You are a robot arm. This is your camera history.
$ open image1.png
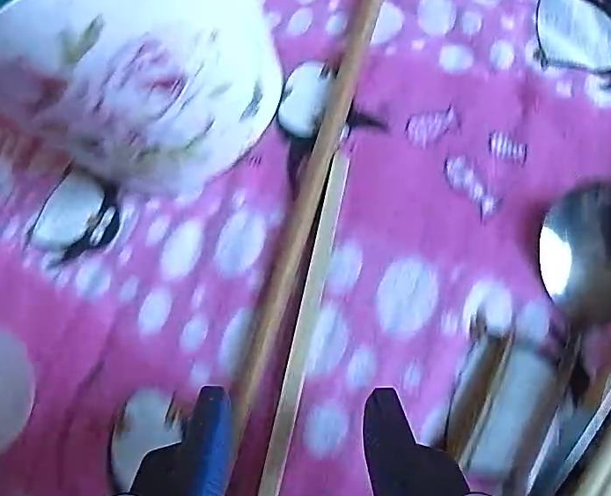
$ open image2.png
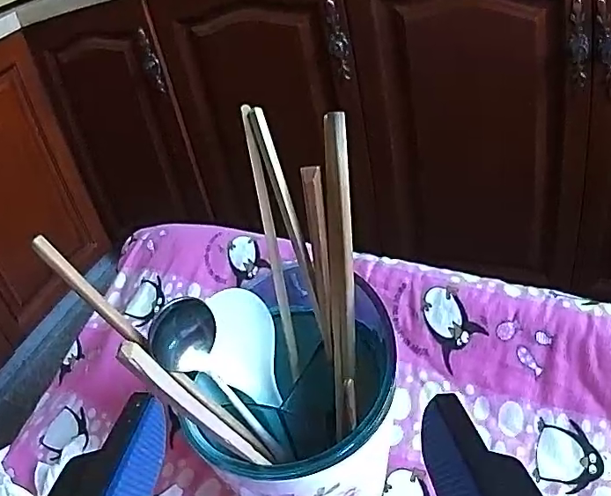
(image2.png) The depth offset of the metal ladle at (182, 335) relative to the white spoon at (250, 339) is -4.2 centimeters.
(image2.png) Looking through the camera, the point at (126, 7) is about 97.3 centimeters away.
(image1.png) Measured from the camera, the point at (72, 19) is 12.2 centimeters away.
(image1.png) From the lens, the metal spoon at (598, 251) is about 14.2 centimeters away.
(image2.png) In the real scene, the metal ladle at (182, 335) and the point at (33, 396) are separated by 111.8 centimeters, point to point.
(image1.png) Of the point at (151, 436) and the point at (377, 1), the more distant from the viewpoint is the point at (377, 1).
